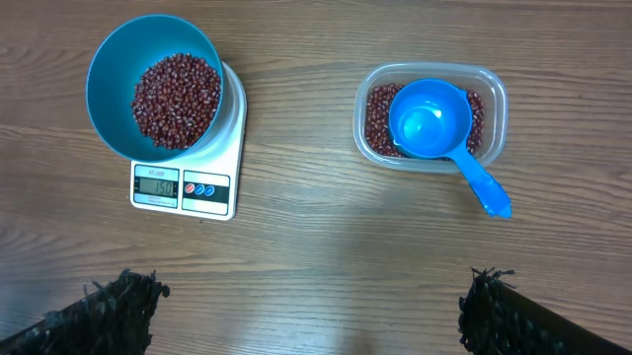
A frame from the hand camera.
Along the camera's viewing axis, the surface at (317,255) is 43.0 cm out.
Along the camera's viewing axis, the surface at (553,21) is 40.3 cm out.
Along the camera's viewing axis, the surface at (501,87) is 33.7 cm out.
